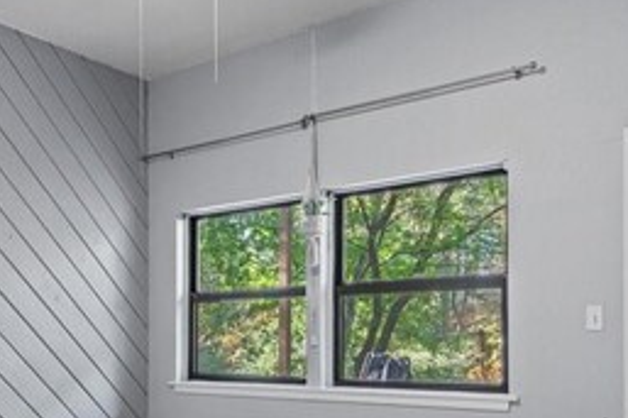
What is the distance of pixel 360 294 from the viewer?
165 inches

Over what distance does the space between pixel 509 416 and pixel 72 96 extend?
10.2 feet

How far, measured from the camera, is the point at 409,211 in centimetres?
411

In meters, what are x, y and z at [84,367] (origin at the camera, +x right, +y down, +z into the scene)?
(-1.40, 0.96, 4.39)

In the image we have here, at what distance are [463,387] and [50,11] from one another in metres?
2.91

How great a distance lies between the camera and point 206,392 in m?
4.55

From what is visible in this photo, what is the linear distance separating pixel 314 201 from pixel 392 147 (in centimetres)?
49

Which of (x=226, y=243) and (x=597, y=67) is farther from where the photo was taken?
(x=226, y=243)

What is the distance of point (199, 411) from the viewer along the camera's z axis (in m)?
4.56

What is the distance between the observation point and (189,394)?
462cm

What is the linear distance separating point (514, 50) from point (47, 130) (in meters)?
2.58

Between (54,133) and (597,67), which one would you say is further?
(54,133)

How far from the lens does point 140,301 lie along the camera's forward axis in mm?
4887

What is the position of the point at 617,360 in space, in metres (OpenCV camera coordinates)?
(1.28, 0.66, 3.27)

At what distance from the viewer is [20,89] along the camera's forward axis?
4.32 m

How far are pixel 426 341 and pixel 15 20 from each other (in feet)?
9.26

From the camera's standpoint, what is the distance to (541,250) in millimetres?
3551

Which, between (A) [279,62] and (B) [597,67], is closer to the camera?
(B) [597,67]

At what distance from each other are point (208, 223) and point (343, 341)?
50.3 inches

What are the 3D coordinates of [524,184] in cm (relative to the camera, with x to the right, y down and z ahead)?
(96, -9, 365)

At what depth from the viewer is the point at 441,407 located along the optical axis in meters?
3.69
